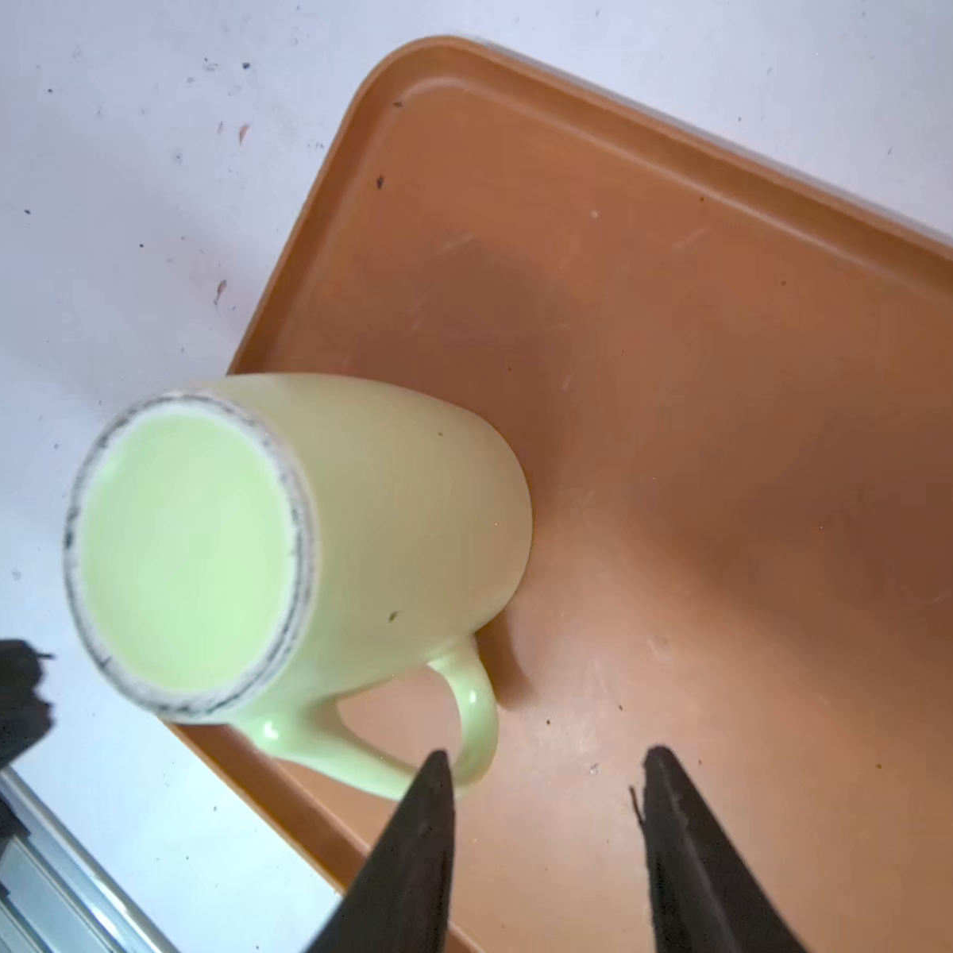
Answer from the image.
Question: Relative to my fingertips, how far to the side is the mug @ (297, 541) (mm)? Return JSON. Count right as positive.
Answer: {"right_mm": -47}

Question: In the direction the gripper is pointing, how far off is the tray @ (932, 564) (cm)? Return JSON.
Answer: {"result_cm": 7.2}

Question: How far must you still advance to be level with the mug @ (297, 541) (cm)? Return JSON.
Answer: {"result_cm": 2.1}

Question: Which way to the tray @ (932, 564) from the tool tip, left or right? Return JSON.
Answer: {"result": "right"}

